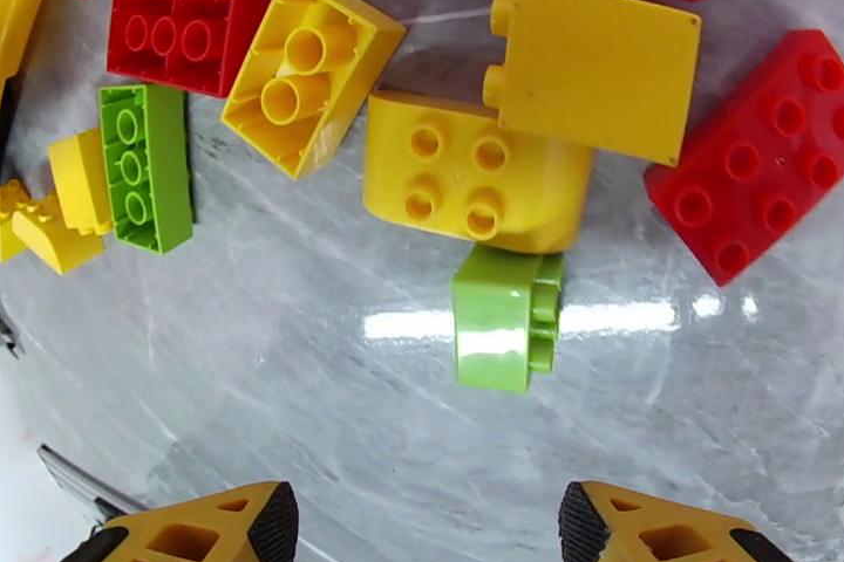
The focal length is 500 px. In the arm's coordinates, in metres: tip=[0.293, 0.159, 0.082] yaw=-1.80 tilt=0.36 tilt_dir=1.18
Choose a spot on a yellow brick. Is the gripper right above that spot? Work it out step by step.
Yellow brick: at (598, 72)
Spot straight below the gripper: (491, 387)
Error right in the picture ~ 0.018 m
Error up in the picture ~ 0.079 m
Picture right, in the arm's axes = (cos(yaw), sin(yaw)) = (cos(-1.80), sin(-1.80)) = (-0.227, -0.974)
Picture up, in the arm's axes = (-sin(yaw), cos(yaw)) = (0.974, -0.227)
Move = error right * picture right + error up * picture up = 0.018 * (-0.227, -0.974) + 0.079 * (0.974, -0.227) = (0.073, -0.035) m
Target = tip + move = (0.293, 0.159) + (0.073, -0.035) = (0.366, 0.124) m
Distance to move = sqrt(0.073**2 + (-0.035)**2) = 0.081 m
Lined up (within 0.02 m)? 0.081 >= 0.02, so no
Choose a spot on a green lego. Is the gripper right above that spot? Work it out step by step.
Green lego: at (506, 294)
Spot straight below the gripper: (491, 387)
Error right in the picture ~ 0.003 m
Error up in the picture ~ 0.027 m
Picture right, in the arm's axes = (cos(yaw), sin(yaw)) = (cos(-1.80), sin(-1.80)) = (-0.227, -0.974)
Picture up, in the arm's axes = (-sin(yaw), cos(yaw)) = (0.974, -0.227)
Move = error right * picture right + error up * picture up = 0.003 * (-0.227, -0.974) + 0.027 * (0.974, -0.227) = (0.026, -0.009) m
Target = tip + move = (0.293, 0.159) + (0.026, -0.009) = (0.319, 0.150) m
Distance to move = sqrt(0.026**2 + (-0.009)**2) = 0.028 m
Lined up (within 0.02 m)? 0.028 >= 0.02, so no
